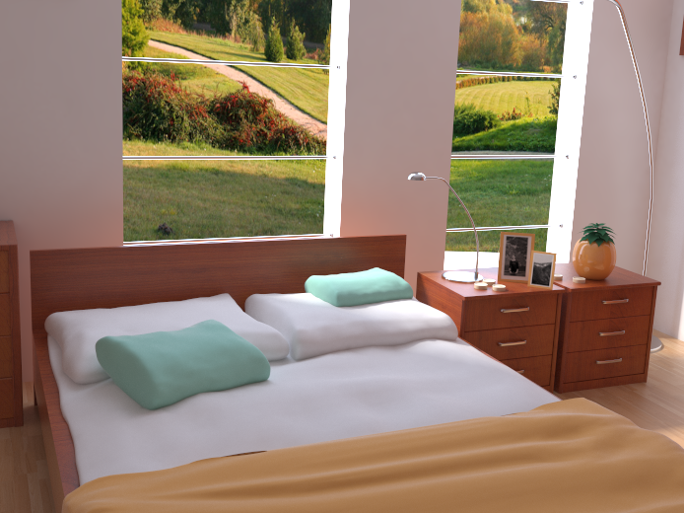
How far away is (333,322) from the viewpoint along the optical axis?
2904 millimetres

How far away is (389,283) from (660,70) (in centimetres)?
193

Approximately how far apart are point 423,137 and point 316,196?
2128mm

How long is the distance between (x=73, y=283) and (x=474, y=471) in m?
1.67

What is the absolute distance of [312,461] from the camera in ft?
6.64

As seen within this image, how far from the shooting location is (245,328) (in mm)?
2845

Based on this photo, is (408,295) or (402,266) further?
(402,266)

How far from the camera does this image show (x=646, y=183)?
14.0 ft

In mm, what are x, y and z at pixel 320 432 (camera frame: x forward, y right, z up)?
(2250, -54, -449)

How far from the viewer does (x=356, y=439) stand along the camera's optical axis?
84.5 inches

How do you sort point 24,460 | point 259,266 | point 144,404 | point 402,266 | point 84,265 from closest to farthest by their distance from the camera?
point 144,404
point 24,460
point 84,265
point 259,266
point 402,266

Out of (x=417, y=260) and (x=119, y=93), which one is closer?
(x=119, y=93)

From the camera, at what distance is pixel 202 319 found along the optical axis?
2.91 m

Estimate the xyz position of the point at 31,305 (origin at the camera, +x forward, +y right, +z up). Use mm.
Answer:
(3275, -1155, -181)

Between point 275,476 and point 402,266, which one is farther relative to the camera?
point 402,266

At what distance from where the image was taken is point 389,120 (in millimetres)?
3657

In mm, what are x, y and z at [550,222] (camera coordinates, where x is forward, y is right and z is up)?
(4297, 1030, 168)

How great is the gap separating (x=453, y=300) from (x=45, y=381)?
1.44m

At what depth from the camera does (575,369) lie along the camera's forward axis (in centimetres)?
343

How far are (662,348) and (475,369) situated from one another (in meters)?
1.66

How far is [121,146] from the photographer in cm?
327

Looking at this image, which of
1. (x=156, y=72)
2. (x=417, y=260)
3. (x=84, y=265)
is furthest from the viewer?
(x=156, y=72)

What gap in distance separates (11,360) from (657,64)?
10.3ft
